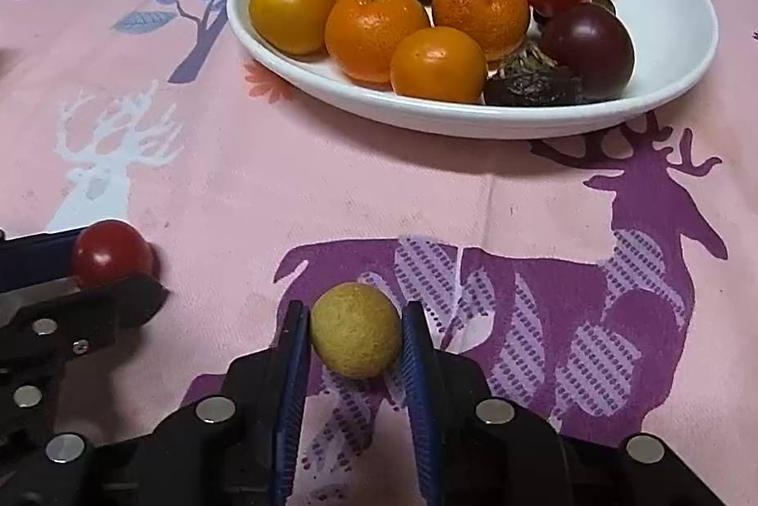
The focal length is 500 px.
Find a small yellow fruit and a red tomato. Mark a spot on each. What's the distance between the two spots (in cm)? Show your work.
Small yellow fruit: pixel (355, 327), depth ≈ 11.2 cm
Red tomato: pixel (111, 251), depth ≈ 15.5 cm
Gap in the image plane ≈ 8.3 cm
Depth gap = 15.5 - 11.2 = 4.3 cm
Distance = sqrt(gap in the image plane^2 + depth gap^2) = sqrt(8.3^2 + 4.3^2) = 9.3 cm
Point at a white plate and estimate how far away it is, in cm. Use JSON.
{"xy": [670, 19], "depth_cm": 21.2}
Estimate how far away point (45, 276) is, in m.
0.155
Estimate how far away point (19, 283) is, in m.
0.148
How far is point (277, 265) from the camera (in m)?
0.167
